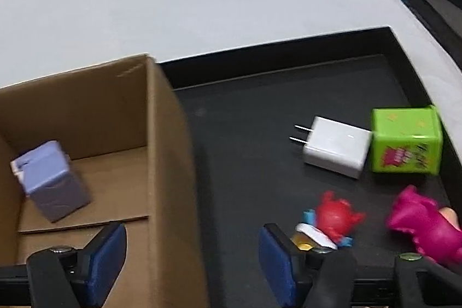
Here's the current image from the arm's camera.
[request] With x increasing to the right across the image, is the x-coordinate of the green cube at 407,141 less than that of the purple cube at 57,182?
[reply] No.
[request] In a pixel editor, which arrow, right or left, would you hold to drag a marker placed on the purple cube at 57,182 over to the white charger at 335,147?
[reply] Right.
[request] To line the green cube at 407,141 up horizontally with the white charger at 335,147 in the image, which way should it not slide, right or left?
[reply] Right.
